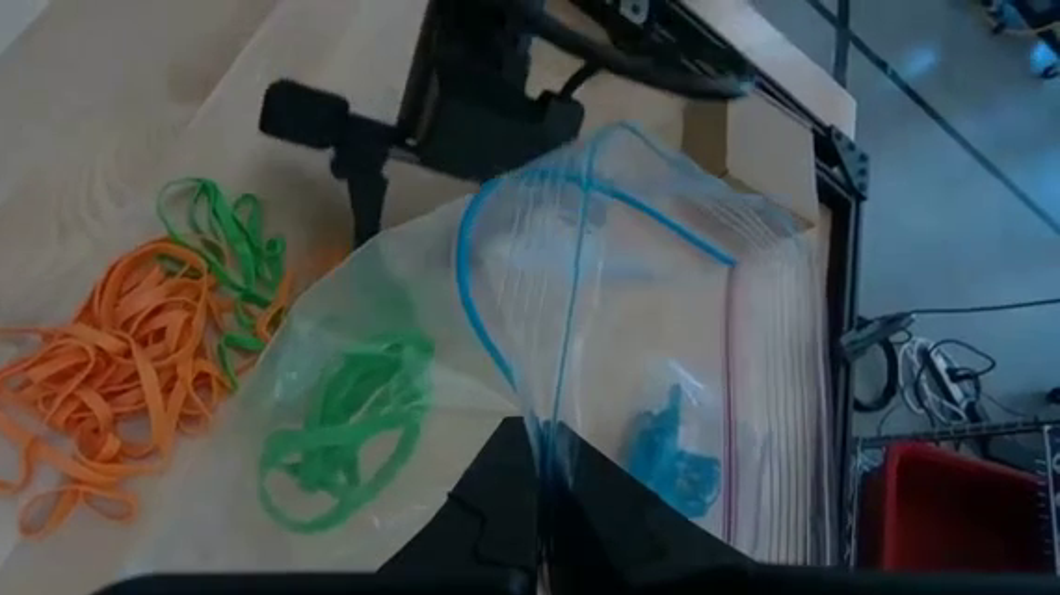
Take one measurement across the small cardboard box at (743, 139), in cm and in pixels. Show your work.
Real size ≈ 12.9 cm
Endpoints: (687, 104), (815, 184)
Size in the image = √((815 - 687)² + (184 - 104)²) = 151 px
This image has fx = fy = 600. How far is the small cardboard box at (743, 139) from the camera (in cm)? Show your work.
Distance from the camera = focal length × real size / size in the image = 600 × 12.9 / 151 = 51.3 cm
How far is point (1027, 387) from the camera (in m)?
2.42
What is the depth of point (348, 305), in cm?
34.1
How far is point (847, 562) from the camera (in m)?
0.46
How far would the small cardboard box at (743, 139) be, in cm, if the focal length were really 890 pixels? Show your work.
Distance from the camera = focal length × real size / size in the image = 890 × 12.9 / 151 = 76.0 cm
